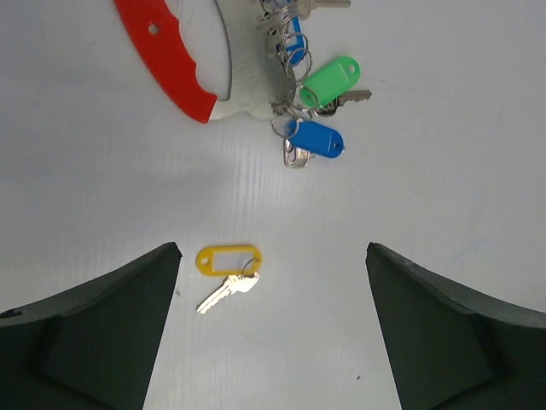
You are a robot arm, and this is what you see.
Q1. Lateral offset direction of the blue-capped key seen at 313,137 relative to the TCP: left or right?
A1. right

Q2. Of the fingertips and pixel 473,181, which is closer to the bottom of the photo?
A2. the fingertips

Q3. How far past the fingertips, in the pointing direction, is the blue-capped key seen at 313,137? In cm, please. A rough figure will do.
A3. roughly 12 cm

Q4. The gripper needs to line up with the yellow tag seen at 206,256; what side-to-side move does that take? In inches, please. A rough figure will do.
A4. 2 in to the left

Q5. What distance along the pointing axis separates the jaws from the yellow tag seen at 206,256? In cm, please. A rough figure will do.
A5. roughly 4 cm

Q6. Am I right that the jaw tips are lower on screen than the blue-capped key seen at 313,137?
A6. yes

